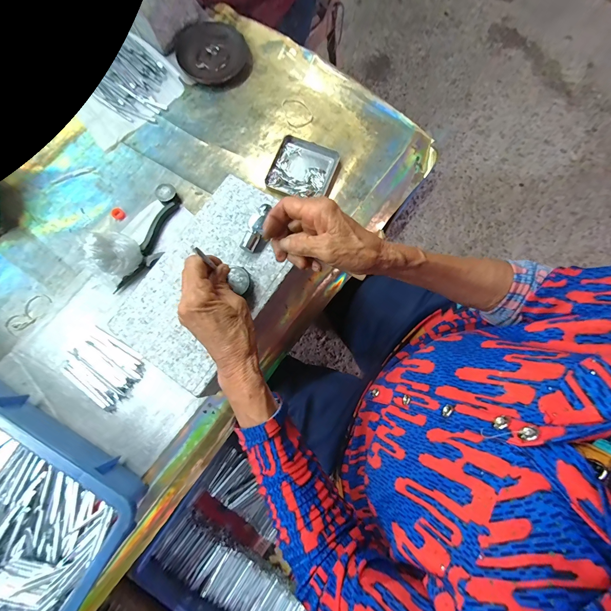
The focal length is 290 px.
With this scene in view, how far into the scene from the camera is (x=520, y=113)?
111.9cm

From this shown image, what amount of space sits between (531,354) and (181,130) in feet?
1.868

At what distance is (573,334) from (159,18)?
0.721 meters

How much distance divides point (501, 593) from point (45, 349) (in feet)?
1.774

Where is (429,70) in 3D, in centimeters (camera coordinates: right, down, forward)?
(51.6, -97.7, 121.0)

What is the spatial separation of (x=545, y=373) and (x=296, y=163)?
16.76 inches

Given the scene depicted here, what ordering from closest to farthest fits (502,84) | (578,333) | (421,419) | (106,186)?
(578,333), (421,419), (106,186), (502,84)

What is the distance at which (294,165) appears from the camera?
0.469 m

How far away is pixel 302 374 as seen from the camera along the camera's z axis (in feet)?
1.721

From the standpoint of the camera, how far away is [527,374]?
21.0cm

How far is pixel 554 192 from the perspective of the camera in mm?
1028

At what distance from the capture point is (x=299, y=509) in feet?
0.830

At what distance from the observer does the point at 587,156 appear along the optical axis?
41.86 inches

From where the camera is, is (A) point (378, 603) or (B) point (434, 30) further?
(B) point (434, 30)

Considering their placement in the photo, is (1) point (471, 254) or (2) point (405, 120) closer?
(2) point (405, 120)

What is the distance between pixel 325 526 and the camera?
0.253m

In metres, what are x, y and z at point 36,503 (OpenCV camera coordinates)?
(-0.328, 0.242, 0.355)

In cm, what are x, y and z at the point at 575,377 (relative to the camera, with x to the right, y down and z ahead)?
(16.9, 4.5, 18.2)

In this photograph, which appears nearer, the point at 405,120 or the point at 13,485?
the point at 13,485

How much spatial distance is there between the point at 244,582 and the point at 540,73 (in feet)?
6.290

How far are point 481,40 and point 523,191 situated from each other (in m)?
0.777

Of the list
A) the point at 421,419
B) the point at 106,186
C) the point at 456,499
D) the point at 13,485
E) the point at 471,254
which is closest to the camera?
the point at 456,499

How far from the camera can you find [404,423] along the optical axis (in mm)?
295
